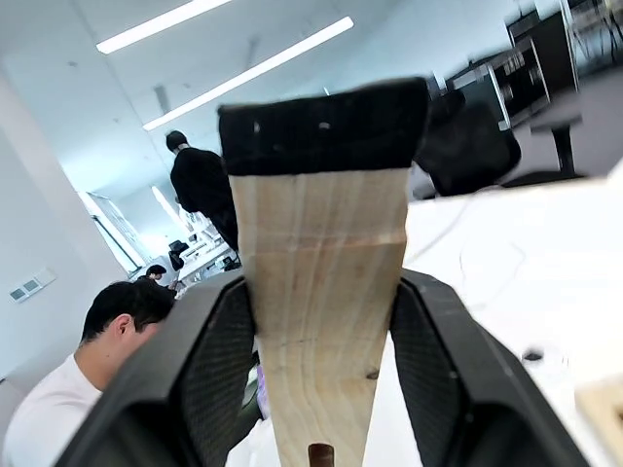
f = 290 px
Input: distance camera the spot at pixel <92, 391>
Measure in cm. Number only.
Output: 67.5
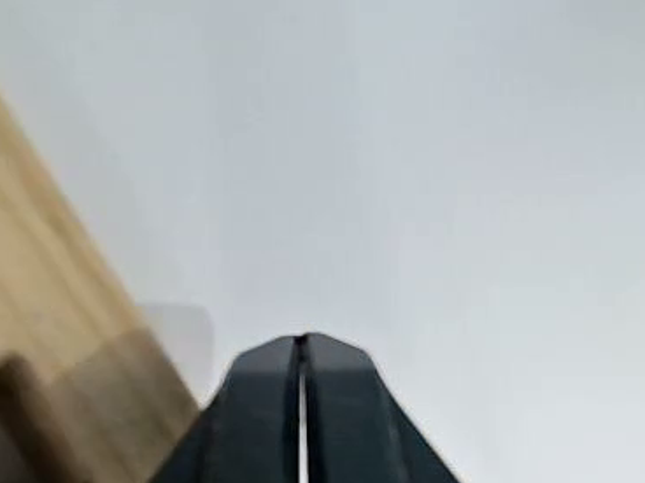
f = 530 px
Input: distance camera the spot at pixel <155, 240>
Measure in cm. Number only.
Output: 11.3
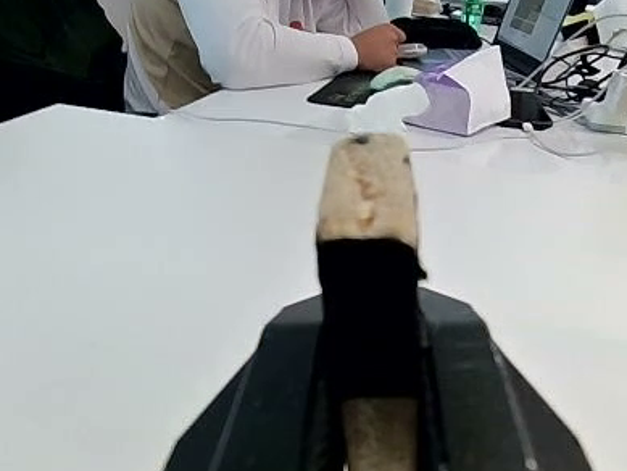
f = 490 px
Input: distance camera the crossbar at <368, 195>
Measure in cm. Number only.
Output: 6.9
